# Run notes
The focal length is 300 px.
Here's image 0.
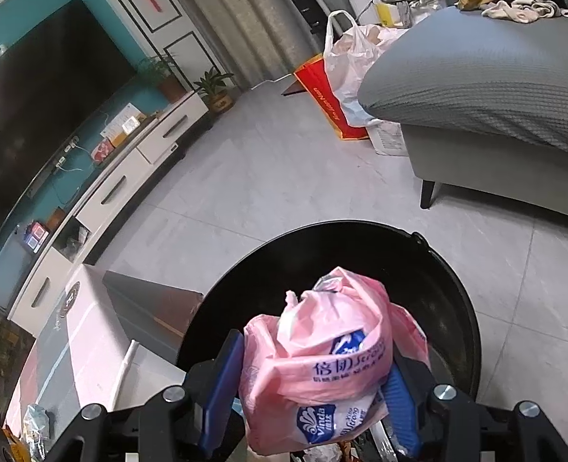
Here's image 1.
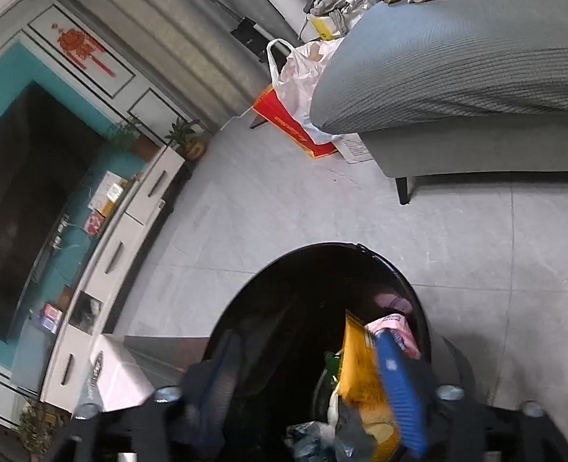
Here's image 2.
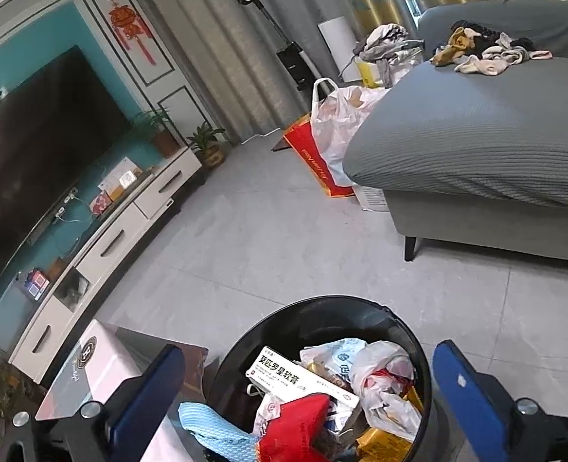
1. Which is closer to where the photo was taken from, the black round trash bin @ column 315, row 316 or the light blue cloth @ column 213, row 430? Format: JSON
{"result": "light blue cloth"}
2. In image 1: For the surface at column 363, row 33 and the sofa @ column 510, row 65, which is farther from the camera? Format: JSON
{"result": "surface at column 363, row 33"}
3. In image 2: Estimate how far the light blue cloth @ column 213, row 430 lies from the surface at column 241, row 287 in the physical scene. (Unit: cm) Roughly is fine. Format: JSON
{"result_cm": 88}
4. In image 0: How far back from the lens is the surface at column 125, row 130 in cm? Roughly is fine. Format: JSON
{"result_cm": 186}
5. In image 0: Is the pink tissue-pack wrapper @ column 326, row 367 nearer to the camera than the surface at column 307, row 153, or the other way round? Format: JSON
{"result": "pink tissue-pack wrapper @ column 326, row 367"}
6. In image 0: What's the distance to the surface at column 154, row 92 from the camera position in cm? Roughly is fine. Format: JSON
{"result_cm": 201}
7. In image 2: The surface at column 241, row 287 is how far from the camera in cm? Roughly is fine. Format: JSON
{"result_cm": 110}
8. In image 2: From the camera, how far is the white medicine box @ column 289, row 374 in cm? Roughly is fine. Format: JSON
{"result_cm": 28}
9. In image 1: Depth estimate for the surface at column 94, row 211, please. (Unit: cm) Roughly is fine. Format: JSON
{"result_cm": 191}
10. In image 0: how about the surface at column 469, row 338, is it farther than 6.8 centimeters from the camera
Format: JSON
{"result": true}
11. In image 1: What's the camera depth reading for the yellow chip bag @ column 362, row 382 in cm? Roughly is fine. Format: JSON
{"result_cm": 19}
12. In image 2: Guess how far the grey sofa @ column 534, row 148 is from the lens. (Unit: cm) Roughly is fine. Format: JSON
{"result_cm": 33}
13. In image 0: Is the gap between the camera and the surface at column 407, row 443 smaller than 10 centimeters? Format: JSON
{"result": true}
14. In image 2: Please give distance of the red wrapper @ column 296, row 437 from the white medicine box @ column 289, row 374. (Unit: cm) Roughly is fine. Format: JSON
{"result_cm": 8}
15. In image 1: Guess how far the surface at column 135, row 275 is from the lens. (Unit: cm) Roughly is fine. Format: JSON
{"result_cm": 189}
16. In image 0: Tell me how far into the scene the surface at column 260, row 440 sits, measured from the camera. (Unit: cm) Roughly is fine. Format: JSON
{"result_cm": 9}
